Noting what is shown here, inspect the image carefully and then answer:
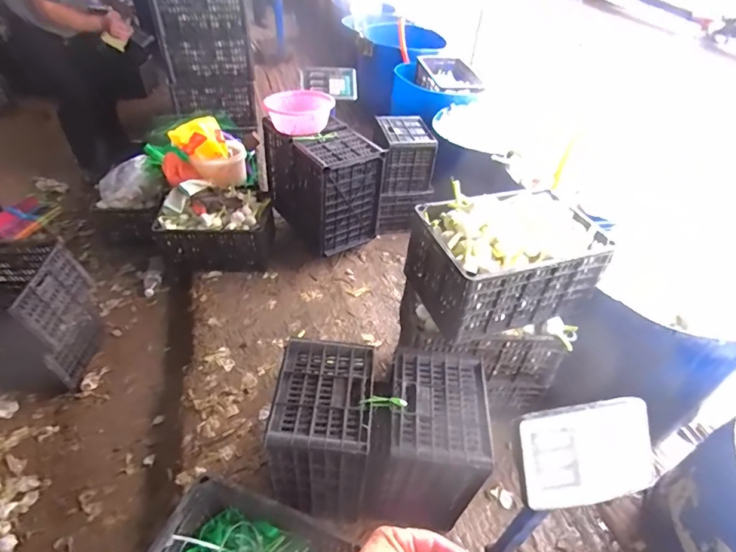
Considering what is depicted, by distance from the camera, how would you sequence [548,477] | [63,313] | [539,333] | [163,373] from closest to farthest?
[548,477], [539,333], [63,313], [163,373]

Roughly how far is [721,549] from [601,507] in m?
0.363

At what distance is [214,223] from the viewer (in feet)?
5.742

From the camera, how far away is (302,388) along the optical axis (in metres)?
1.056

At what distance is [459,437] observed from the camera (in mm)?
1002

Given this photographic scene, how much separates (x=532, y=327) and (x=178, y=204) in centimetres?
140.6

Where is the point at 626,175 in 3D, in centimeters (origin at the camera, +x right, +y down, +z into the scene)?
(88.0, -34.2, 151.0)

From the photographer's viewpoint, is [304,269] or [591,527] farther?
[304,269]

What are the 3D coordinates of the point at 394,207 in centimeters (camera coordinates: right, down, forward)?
(12.7, -32.7, 212.6)

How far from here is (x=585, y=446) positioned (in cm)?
74.3

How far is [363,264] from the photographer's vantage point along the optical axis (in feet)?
6.579

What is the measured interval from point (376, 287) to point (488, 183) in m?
0.665

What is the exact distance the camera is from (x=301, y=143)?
1741 mm

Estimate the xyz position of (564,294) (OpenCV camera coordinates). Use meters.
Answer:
(0.510, 0.047, 1.155)

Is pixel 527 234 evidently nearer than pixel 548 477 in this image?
No

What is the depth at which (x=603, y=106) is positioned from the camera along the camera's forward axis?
233.2cm

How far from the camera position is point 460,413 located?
1047 mm

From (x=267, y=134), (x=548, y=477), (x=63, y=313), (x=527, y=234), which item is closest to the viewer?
(x=548, y=477)

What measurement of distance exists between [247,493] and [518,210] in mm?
989

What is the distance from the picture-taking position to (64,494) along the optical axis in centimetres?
132.5

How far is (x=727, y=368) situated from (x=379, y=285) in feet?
3.891

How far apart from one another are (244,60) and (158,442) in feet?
6.082

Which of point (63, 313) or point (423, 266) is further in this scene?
point (63, 313)
